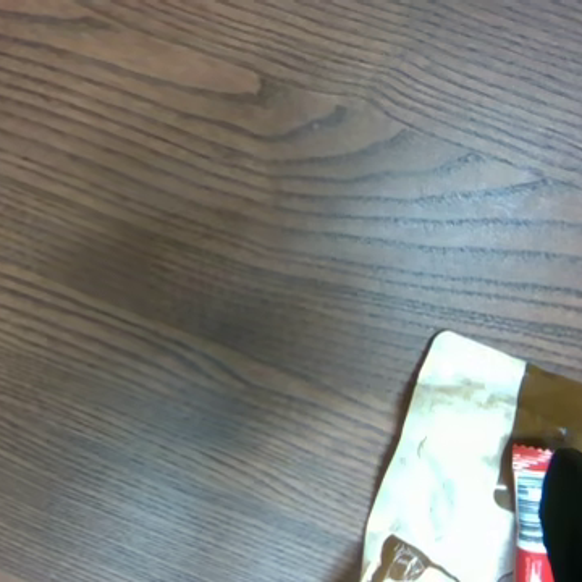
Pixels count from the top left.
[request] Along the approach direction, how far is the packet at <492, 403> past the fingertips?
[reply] 12.3 cm.
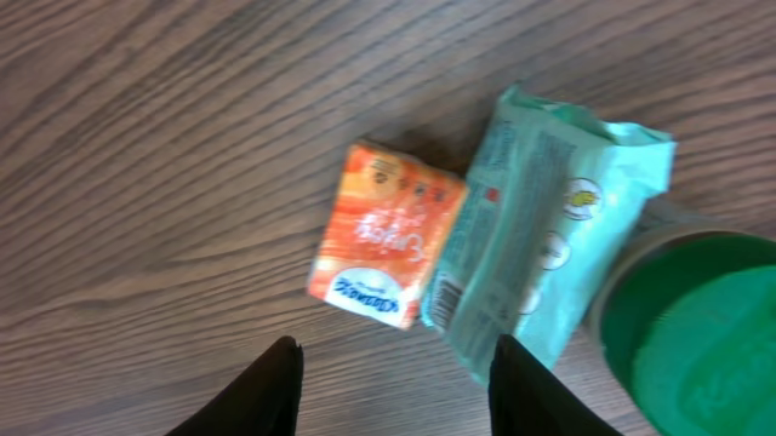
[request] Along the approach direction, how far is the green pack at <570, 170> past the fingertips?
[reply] 4.6 cm.
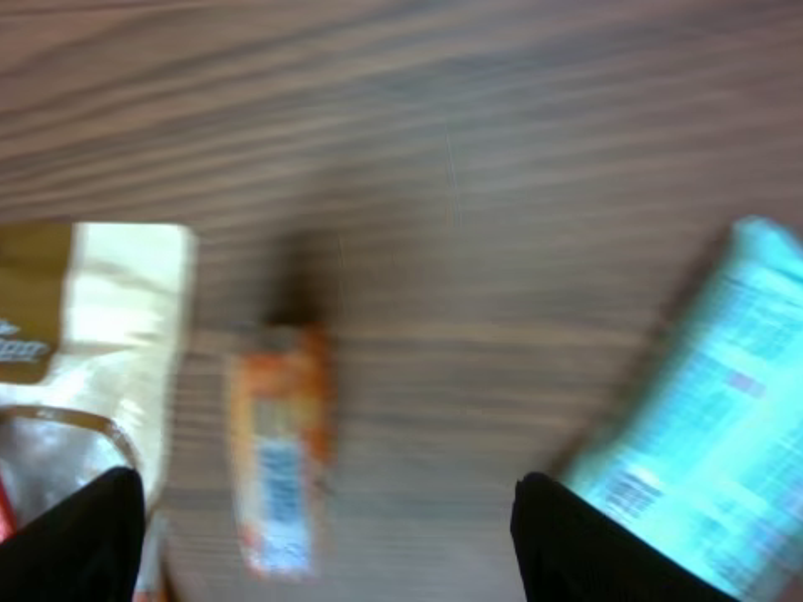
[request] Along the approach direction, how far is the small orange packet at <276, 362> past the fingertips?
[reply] 7.1 cm.
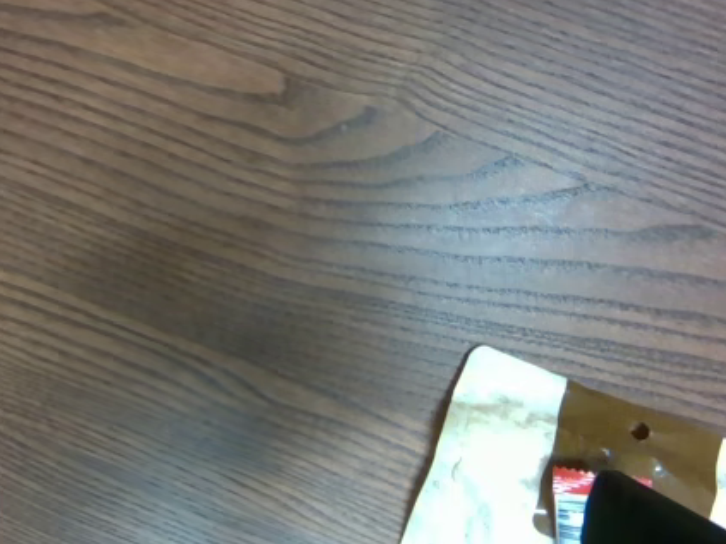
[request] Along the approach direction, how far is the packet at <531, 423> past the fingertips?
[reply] 12.3 cm.
